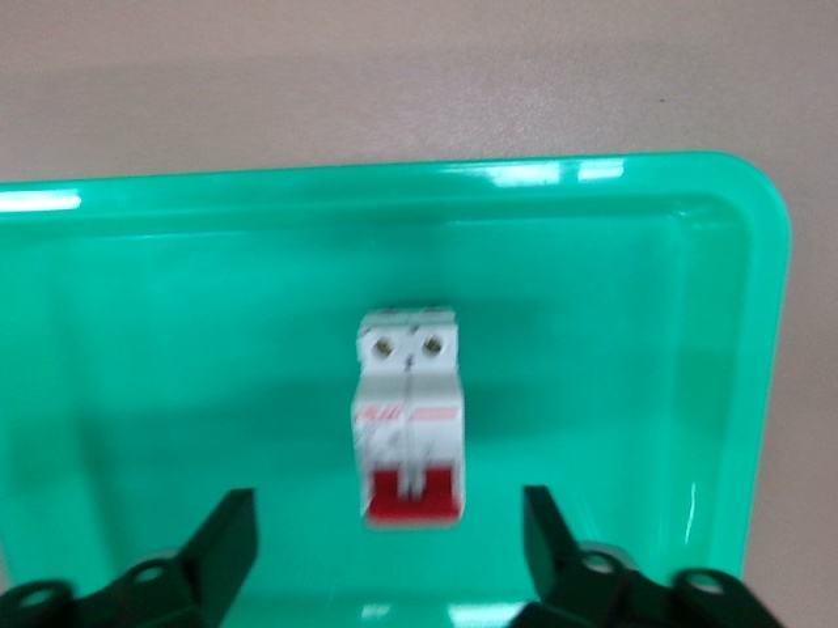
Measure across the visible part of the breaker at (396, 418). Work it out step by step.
Actual size ≈ 3.7 cm
Endpoints: (352, 420), (462, 416)
Size in the image = √((462 - 352)² + (420 - 416)²) = 110 px
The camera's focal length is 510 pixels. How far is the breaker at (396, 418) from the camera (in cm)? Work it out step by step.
Depth = focal length · actual size / size in the image = 510 · 3.7 / 110 = 17.2 cm
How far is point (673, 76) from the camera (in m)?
0.195
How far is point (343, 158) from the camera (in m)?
0.206
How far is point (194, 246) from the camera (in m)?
0.217
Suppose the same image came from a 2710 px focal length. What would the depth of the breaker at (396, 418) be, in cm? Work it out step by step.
Depth = focal length · actual size / size in the image = 2710 · 3.7 / 110 = 91.2 cm
